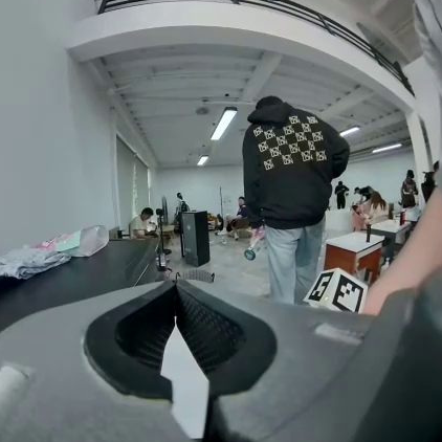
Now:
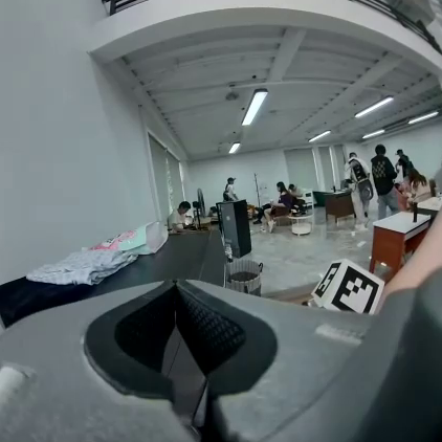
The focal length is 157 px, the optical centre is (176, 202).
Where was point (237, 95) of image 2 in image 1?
[207, 110]
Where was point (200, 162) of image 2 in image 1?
[169, 171]
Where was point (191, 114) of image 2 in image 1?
[163, 123]
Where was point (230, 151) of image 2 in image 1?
[199, 163]
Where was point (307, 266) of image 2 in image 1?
[261, 278]
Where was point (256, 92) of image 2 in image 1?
[226, 110]
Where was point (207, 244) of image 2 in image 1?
[144, 251]
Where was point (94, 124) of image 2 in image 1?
[59, 121]
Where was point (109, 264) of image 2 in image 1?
[40, 262]
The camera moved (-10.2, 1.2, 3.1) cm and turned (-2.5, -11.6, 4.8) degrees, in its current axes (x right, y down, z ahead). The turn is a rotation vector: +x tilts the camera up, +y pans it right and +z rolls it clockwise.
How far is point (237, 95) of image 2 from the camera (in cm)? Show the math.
Match in image 1: (207, 110)
Lens distortion: too large to triangulate
Estimated depth: about 182.1 cm
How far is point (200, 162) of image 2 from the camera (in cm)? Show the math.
Match in image 1: (169, 171)
Lens distortion: small
Without the rotation = (169, 171) rotated by (2.5, 11.6, -4.8) degrees = (198, 163)
Shift in x = 198 - 200 = -2 px, too small to triangulate
Estimated depth: about 489.3 cm
